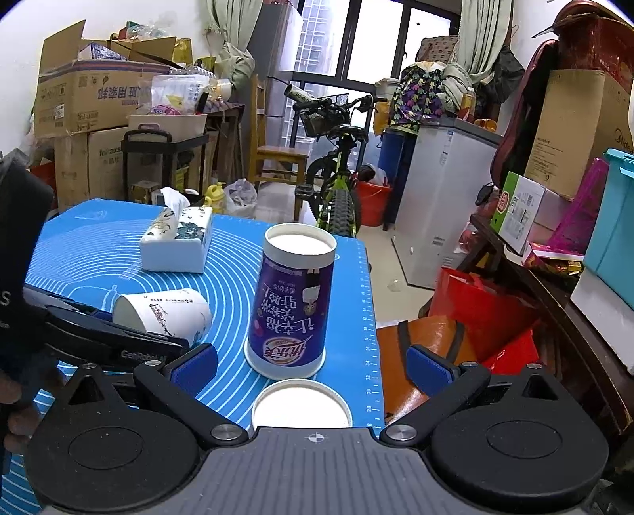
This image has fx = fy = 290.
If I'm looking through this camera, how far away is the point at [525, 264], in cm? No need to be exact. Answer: ~61 cm
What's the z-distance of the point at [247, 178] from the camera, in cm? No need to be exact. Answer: ~178 cm
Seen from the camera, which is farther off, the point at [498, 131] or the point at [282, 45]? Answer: The point at [282, 45]
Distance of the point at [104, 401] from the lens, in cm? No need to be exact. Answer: ~6 cm
